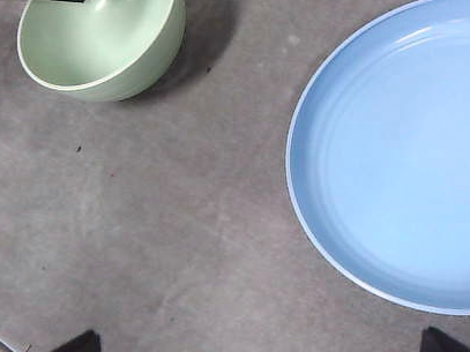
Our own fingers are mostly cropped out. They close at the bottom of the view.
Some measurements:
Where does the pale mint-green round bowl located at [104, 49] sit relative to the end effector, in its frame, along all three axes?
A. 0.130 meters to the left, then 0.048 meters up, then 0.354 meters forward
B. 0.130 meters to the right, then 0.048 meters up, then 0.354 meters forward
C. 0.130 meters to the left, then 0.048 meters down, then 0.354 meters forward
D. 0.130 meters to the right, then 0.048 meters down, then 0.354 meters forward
A
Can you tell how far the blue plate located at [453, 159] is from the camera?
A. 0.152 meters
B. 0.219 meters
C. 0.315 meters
C
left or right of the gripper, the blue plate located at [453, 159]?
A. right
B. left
A
